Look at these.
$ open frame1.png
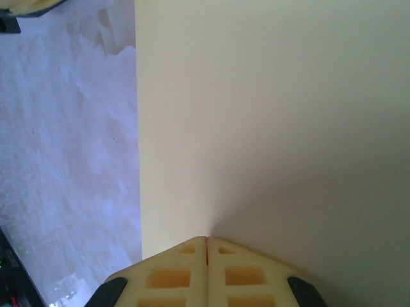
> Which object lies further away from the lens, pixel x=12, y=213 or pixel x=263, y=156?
pixel x=12, y=213
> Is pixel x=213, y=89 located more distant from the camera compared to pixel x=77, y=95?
no
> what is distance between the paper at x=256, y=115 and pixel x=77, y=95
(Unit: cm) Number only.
11.8
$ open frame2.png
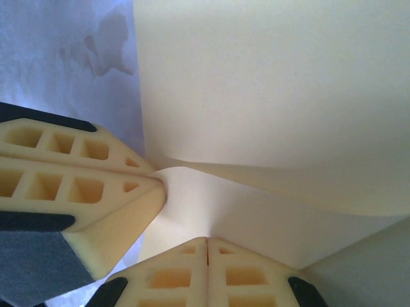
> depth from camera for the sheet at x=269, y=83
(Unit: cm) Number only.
6.8
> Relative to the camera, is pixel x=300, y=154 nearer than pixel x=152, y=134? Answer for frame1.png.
yes
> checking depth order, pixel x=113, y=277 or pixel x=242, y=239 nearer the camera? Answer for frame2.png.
pixel x=113, y=277
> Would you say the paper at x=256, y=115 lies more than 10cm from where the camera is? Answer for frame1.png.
no
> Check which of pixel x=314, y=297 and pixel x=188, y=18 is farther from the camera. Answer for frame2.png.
pixel x=188, y=18
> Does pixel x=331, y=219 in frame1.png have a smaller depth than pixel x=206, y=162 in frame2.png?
yes
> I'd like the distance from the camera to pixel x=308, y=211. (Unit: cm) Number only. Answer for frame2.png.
6.7
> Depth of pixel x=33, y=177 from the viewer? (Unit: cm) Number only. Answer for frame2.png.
7.7
